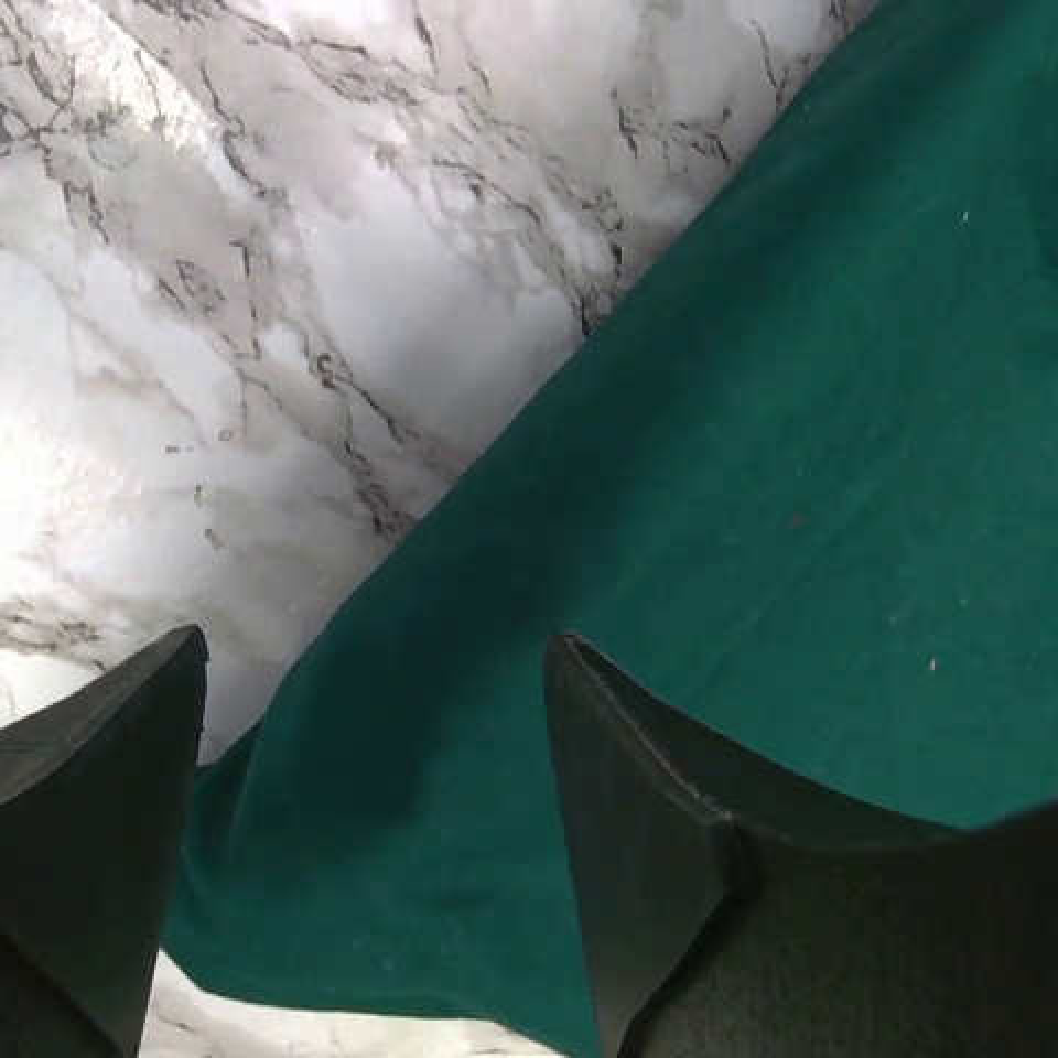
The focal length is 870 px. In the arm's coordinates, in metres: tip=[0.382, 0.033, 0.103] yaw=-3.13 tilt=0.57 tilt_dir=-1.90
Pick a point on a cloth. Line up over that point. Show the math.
Cloth: at (810, 490)
Going straight down, the gripper lands at: (318, 501)
Error right in the picture: about 0.100 m
Error up in the picture: about 0.016 m
Picture right, in the arm's axes = (cos(yaw), sin(yaw)) = (cos(-3.13), sin(-3.13)) = (-1.000, -0.012)
Picture up, in the arm's axes = (-sin(yaw), cos(yaw)) = (0.012, -1.000)
Move = error right * picture right + error up * picture up = 0.100 * (-1.000, -0.012) + 0.016 * (0.012, -1.000) = (-0.100, -0.017) m
New position = tip + move = (0.382, 0.033) + (-0.100, -0.017) = (0.282, 0.016) m
Length of the move = sqrt((-0.100)^2 + (-0.017)^2) = 0.101 m
Lined up to begin with (within 0.02 m)? 0.101 >= 0.02, so no
